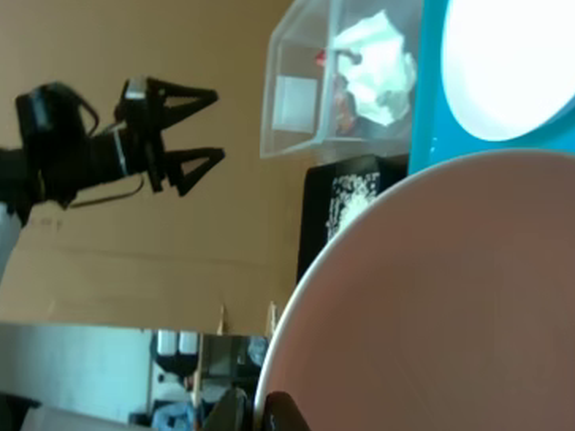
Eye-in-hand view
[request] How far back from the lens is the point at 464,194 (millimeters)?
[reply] 117 millimeters
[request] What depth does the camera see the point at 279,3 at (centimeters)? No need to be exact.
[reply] 106 centimeters
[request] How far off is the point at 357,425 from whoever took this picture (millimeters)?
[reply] 124 millimeters
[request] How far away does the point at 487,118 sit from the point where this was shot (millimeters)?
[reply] 385 millimeters
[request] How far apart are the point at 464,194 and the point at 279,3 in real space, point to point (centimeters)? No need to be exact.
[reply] 103 centimeters
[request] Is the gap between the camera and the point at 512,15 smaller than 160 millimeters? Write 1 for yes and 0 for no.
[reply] 0
